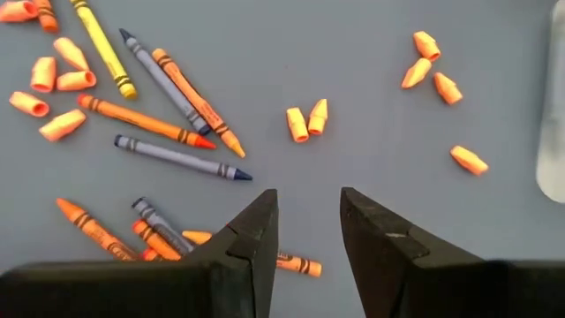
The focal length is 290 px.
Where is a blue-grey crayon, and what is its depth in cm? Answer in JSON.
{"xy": [142, 54], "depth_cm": 19.2}
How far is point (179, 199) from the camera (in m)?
0.189
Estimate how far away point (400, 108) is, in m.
0.211
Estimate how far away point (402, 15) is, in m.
0.219
